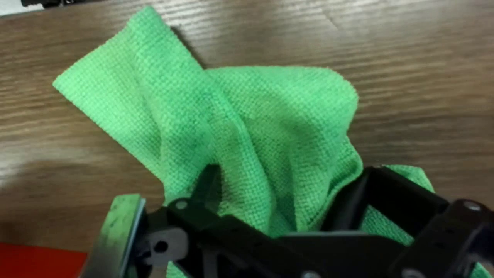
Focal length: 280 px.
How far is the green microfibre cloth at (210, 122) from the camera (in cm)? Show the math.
True size ≈ 16.0 cm
Edge pixels: (64, 72), (359, 174)
Size in pixels = sqrt((359 - 64)^2 + (174 - 72)^2) = 312 px
Depth = focal length * true size / size in pixels = 280 * 16.0 / 312 = 14.4 cm
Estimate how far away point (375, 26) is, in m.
0.15
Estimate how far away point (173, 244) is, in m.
0.11
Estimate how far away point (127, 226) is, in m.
0.10
